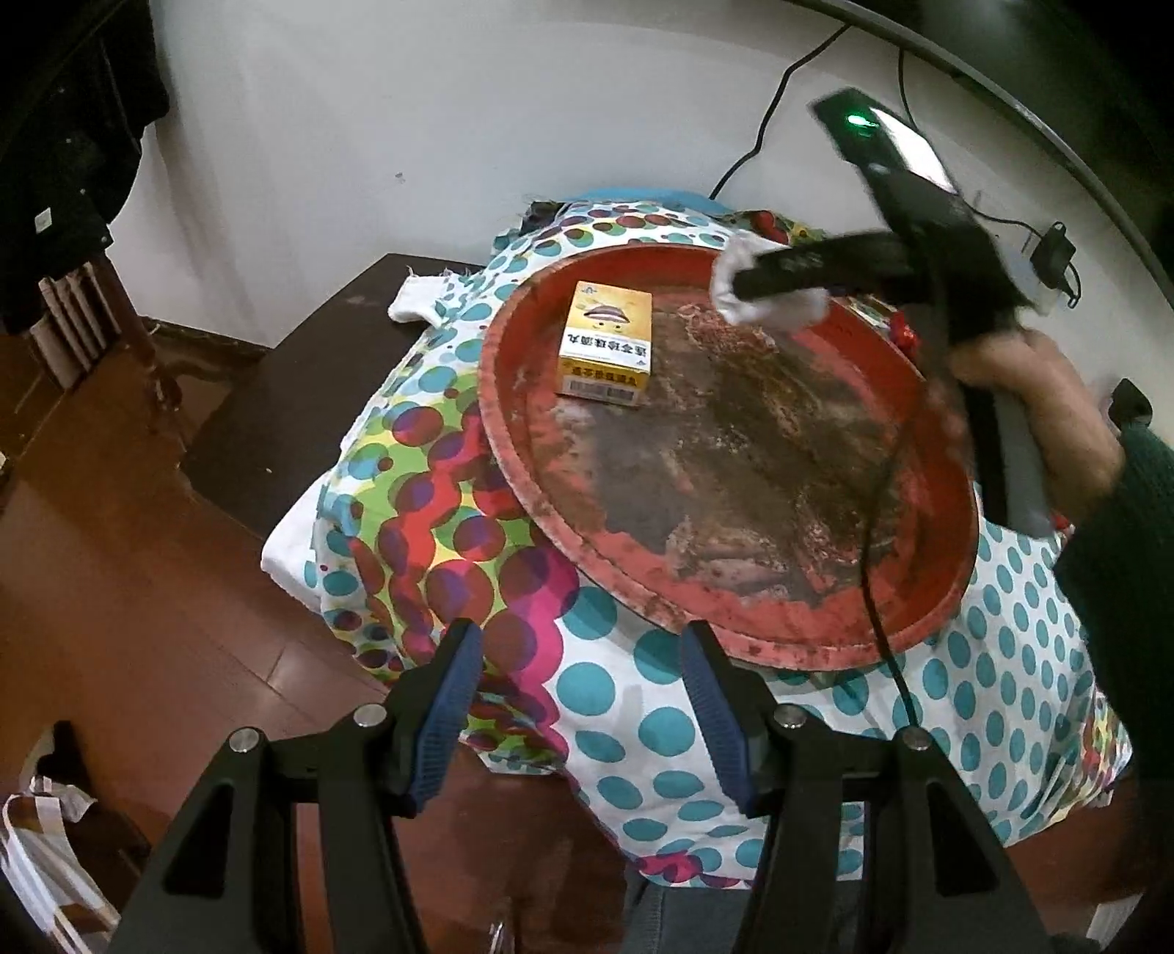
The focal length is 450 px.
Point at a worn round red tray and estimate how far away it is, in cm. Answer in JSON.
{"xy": [715, 501], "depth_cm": 23.0}
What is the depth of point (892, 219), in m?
0.122
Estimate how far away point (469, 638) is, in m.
0.108
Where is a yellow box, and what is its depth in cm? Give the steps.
Pixel: (605, 352)
Opposite edges: (563, 335), (651, 350)
Apparent size = sqrt((651 - 563)^2 + (350 - 335)^2) = 89 px
True size ≈ 5.1 cm
Depth = focal length * true size / apparent size = 450 * 5.1 / 89 = 25.8 cm
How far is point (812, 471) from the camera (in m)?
0.250
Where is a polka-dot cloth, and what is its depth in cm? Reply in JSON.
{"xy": [422, 534], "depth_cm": 20.4}
